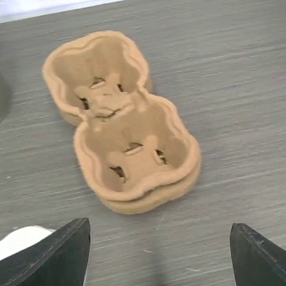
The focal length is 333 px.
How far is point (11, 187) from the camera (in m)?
0.369
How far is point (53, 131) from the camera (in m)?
0.398
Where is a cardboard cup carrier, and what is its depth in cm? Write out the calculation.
Pixel: (122, 126)
Edges: (74, 141), (169, 100)
Size in pixels = sqrt((169 - 74)**2 + (141 - 100)**2) = 103 px
Real size ~ 9.8 cm
Distance from the camera = focal length * real size / size in pixels = 333 * 9.8 / 103 = 31.7 cm
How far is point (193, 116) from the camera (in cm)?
39.5
